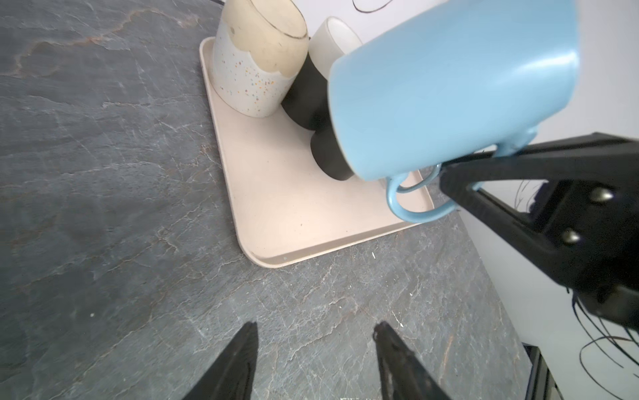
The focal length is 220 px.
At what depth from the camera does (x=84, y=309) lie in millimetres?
143

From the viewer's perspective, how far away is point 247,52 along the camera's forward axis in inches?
8.31

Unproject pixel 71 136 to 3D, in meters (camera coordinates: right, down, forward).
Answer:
(-0.188, -0.048, 0.171)

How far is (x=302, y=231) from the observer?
0.839ft

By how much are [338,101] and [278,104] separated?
0.173 meters

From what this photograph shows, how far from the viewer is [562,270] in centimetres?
11.5

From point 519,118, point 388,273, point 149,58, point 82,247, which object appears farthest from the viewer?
point 388,273

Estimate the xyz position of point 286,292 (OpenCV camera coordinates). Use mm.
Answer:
(-30, 82, 222)

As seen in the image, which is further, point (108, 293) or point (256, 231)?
point (256, 231)

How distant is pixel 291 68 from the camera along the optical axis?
0.760 feet

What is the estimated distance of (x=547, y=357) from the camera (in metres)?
0.488

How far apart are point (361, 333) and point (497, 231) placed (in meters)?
0.183

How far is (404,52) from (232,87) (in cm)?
19.2

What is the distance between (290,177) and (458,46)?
7.91 inches

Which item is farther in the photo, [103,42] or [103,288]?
[103,42]

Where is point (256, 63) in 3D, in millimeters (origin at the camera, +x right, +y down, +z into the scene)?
(-59, -127, 216)

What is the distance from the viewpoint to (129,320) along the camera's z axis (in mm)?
153

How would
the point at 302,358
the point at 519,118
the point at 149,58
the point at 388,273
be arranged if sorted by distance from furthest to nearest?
the point at 388,273, the point at 149,58, the point at 302,358, the point at 519,118

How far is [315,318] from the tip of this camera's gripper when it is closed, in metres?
0.147

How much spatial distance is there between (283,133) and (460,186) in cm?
21.8

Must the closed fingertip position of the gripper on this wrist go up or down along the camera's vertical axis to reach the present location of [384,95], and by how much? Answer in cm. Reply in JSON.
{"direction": "up", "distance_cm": 10.4}

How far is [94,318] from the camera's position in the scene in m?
0.144

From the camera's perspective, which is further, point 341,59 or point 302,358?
point 302,358

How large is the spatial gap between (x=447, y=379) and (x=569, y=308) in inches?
14.25

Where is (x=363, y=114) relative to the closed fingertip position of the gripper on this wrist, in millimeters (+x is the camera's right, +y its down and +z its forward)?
(27, -97, 32)

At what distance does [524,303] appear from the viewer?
1.650ft

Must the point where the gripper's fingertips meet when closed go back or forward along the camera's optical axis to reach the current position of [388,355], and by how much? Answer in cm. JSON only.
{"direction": "back", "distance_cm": 1.8}
